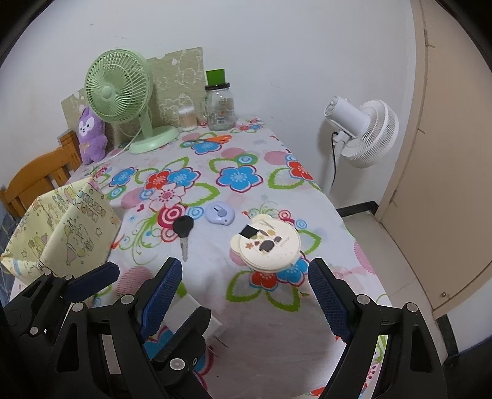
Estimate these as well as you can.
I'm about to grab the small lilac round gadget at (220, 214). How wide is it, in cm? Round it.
4 centimetres

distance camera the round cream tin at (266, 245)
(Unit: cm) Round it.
21 centimetres

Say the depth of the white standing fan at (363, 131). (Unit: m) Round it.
0.52 metres

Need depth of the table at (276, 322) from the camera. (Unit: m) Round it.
0.16 metres

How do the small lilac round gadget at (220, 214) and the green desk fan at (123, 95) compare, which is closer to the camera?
The small lilac round gadget

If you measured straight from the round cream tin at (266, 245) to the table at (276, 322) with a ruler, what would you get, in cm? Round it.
9 centimetres

